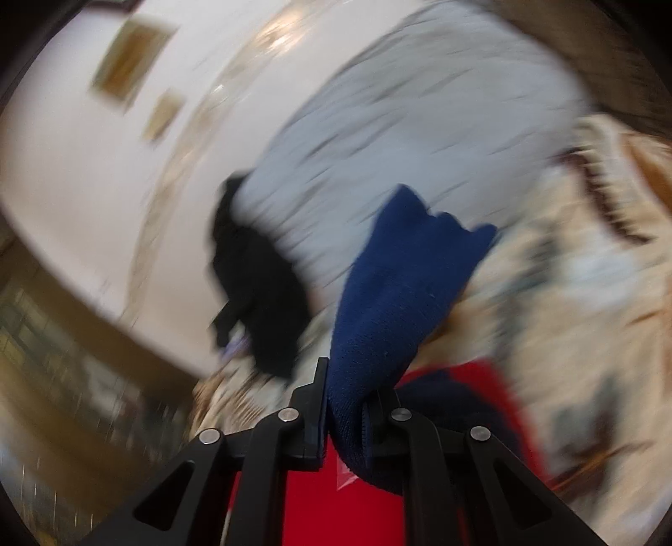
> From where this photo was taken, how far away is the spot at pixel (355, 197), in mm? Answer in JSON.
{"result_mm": 317}
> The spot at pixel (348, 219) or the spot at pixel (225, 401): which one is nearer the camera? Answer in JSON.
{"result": "spot at pixel (348, 219)"}
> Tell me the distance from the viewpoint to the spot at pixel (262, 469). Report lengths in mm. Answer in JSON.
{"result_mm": 54}
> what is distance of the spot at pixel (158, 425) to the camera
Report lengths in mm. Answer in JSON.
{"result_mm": 890}
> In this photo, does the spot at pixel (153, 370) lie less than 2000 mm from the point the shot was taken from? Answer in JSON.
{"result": true}
